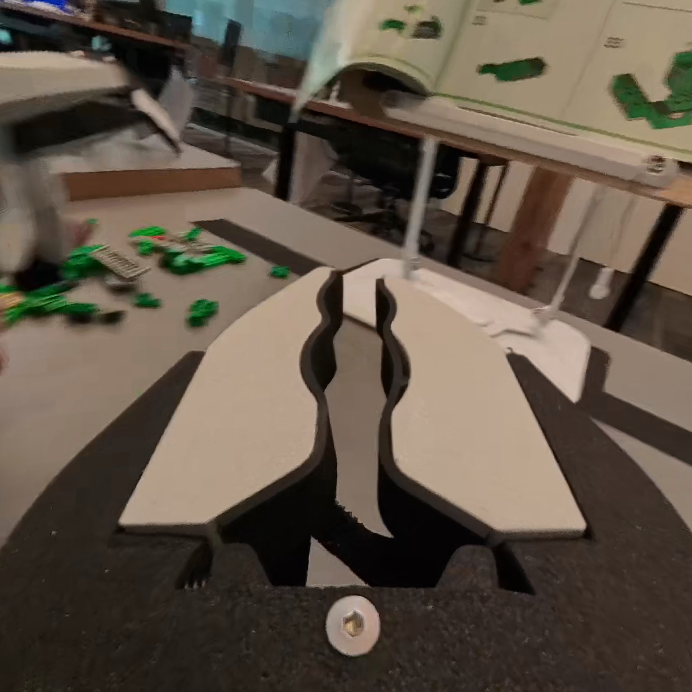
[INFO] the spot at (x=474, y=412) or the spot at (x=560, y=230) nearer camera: The spot at (x=474, y=412).
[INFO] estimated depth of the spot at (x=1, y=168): 14 centimetres.
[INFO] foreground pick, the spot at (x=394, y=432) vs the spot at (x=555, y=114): The spot at (x=394, y=432).
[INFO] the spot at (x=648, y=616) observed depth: 6 centimetres.
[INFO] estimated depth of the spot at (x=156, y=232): 44 centimetres.
